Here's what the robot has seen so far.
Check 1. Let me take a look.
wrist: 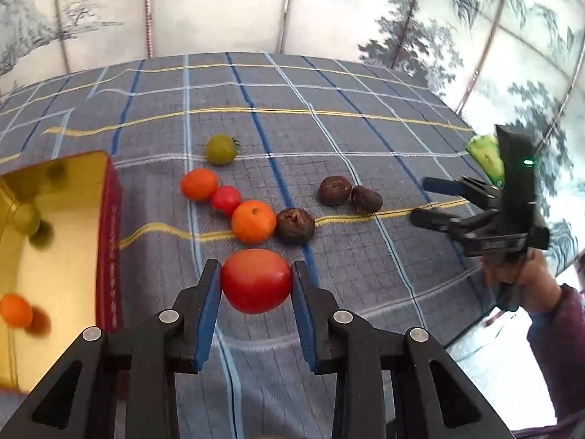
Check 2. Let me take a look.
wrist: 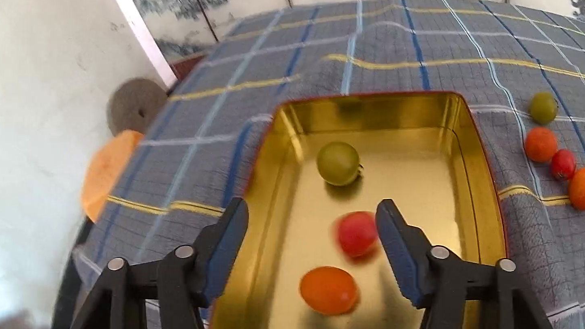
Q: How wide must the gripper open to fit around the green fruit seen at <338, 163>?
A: About 3.7 cm
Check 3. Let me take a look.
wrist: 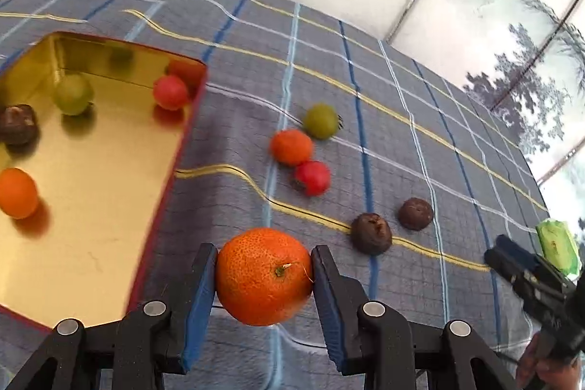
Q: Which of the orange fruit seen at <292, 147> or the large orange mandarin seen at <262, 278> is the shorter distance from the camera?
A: The large orange mandarin
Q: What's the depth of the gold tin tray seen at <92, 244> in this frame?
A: About 17.7 cm
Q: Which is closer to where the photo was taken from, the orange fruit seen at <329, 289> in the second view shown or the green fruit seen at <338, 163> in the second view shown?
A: The orange fruit
